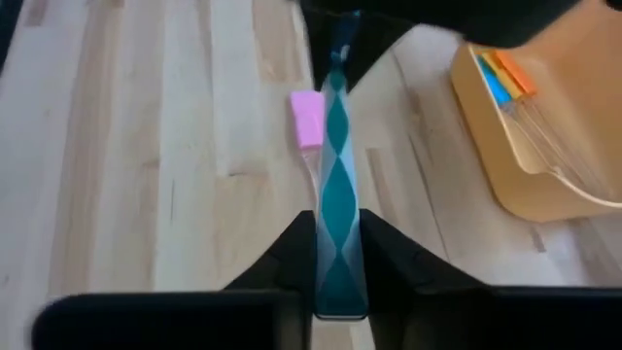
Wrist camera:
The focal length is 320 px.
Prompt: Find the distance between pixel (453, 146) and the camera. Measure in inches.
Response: Looks like 11.6 inches.

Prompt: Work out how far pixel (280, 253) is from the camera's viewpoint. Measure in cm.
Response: Close to 7.4 centimetres.

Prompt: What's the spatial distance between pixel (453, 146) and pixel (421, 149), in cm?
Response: The distance is about 3.2 centimetres.

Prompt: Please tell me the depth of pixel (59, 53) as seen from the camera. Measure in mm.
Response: Roughly 300 millimetres.

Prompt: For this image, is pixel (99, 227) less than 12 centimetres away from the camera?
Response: no

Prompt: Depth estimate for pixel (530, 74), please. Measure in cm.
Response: Pixel (530, 74) sits about 33.0 centimetres away.

